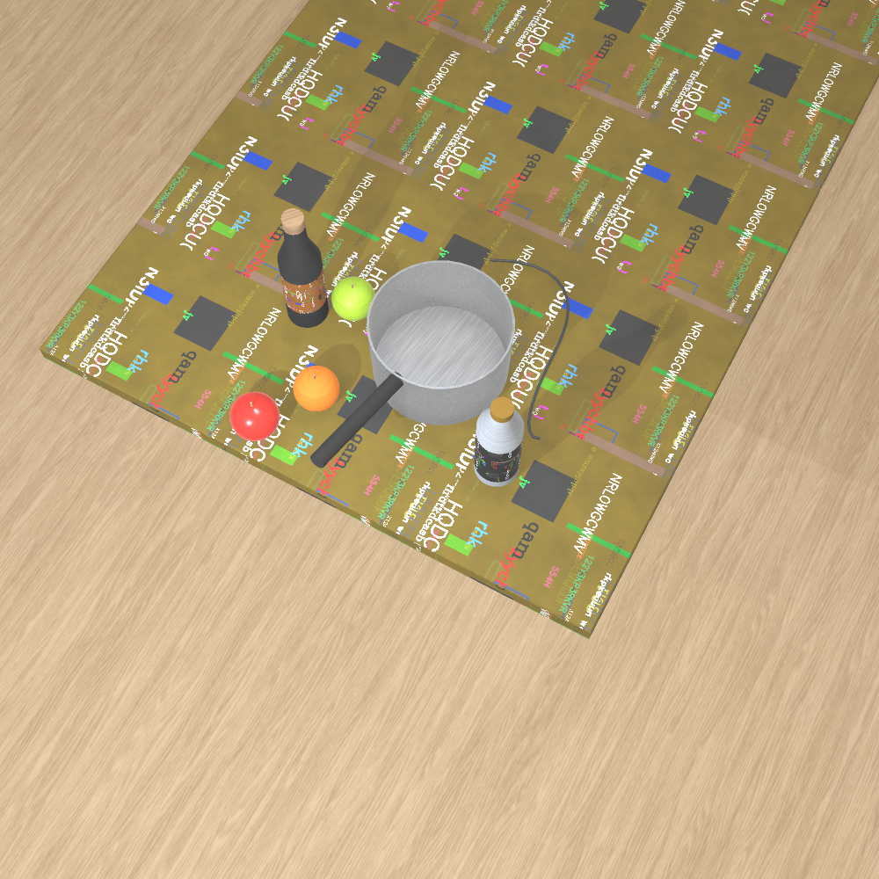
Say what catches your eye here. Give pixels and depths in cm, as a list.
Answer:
- pot (433, 348): 189.5 cm

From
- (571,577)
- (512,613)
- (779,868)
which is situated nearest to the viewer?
(571,577)

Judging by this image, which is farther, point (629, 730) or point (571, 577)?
point (629, 730)

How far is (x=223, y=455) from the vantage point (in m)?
2.79

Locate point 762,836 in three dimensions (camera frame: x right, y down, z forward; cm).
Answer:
(60.0, 73.7, 246.4)

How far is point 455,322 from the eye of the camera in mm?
1914

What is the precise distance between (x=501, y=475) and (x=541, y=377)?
0.18 meters

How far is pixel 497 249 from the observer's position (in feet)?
6.47

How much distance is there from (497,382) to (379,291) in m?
0.20

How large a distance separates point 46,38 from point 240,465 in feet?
4.21

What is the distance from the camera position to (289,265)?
178.0cm

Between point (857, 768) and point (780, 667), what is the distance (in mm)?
232

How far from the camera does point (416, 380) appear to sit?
1.87 metres

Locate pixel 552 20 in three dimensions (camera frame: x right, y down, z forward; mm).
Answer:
(184, -683, 2162)

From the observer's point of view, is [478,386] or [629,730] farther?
[629,730]

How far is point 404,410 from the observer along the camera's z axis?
183.4cm

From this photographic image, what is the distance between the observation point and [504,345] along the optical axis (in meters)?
1.89

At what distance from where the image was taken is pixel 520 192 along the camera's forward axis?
6.617 ft
